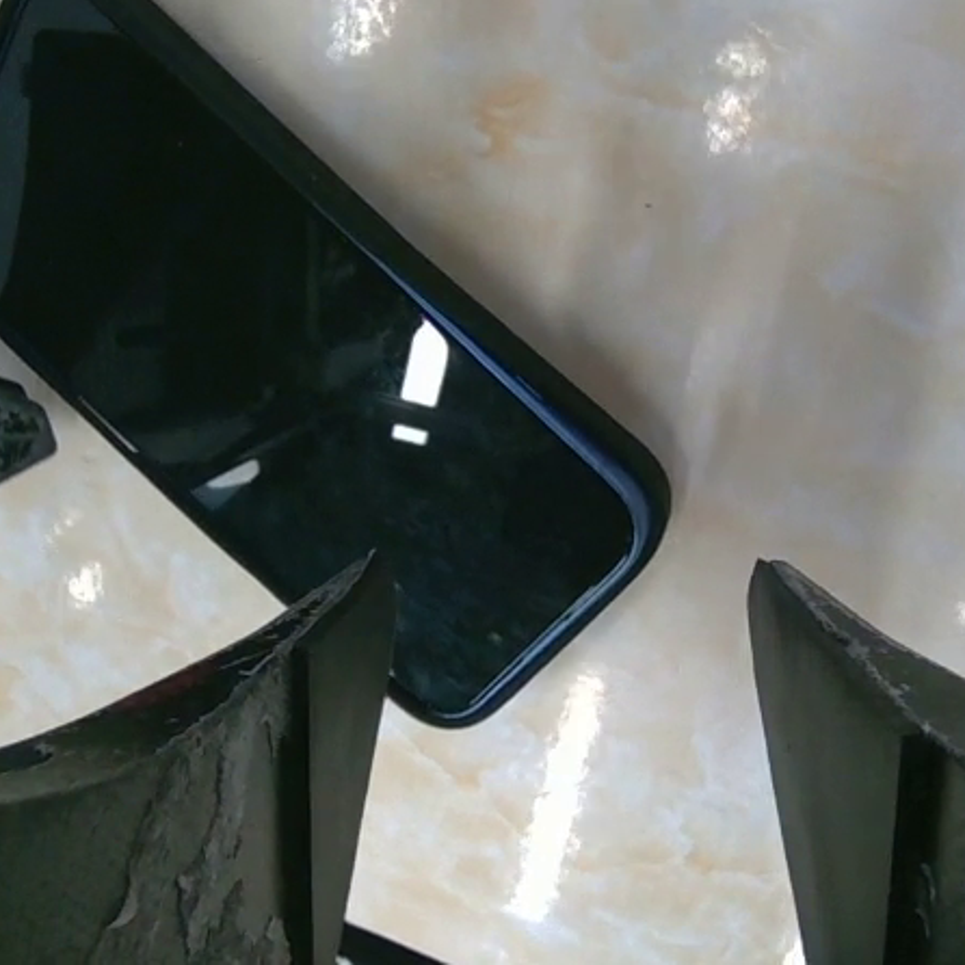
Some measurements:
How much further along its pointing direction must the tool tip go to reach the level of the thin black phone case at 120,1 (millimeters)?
83 millimeters
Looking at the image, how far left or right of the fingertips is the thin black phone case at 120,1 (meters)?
left 0.078 meters
